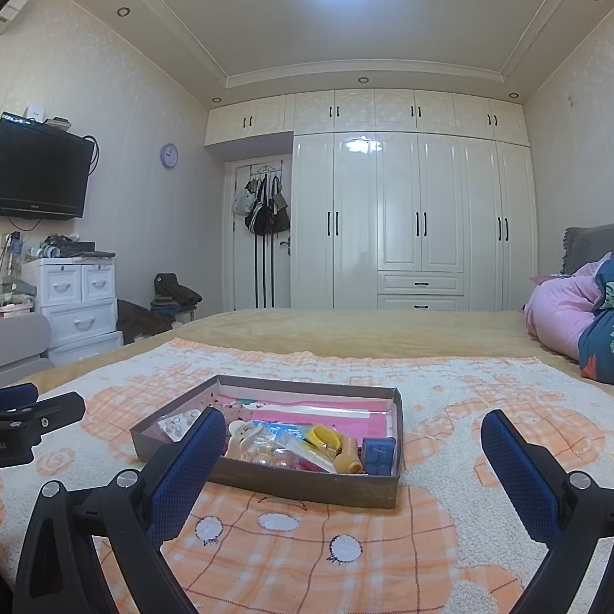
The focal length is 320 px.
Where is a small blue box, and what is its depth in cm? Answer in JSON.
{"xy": [378, 455], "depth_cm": 28.8}
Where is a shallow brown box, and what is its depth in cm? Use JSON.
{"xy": [305, 483], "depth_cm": 25.7}
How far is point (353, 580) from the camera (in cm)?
16.5
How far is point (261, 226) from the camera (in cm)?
326.7
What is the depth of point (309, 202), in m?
2.751
